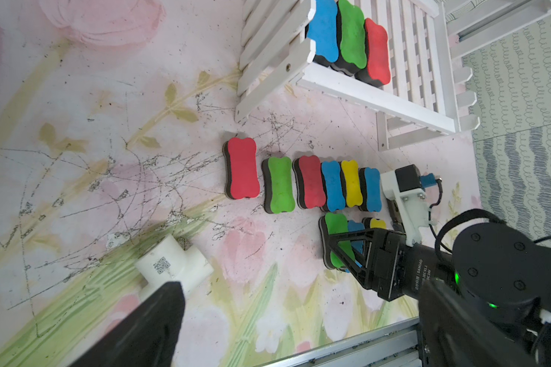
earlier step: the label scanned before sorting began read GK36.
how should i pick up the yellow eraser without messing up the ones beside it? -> grip it gently by its narrow ends and lift straight up so you don't bump its neighbors.
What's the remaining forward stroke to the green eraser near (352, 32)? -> 22.4 cm
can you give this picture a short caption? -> robot arm with colorful erasers on a floral tablecloth
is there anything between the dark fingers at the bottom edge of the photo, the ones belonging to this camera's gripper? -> no, those fingers are spread wide apart and aren't gripping anything.
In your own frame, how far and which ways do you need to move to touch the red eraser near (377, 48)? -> 8.4 cm right, 6.0 cm up, 23.7 cm forward
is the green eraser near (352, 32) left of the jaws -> No
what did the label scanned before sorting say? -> the label read GK36.
